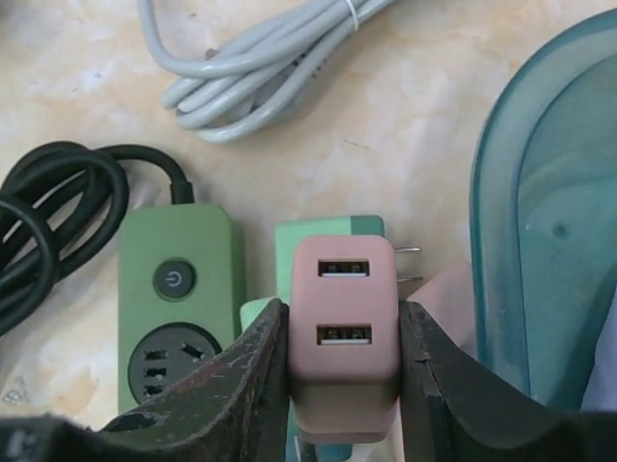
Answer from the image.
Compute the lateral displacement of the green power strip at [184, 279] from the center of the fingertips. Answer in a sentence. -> In the left-right direction, the green power strip at [184, 279] is displaced from the claw by 6.8 centimetres to the left.
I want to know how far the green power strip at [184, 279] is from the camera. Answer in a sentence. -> The camera sees the green power strip at [184, 279] at a depth of 22.2 centimetres.
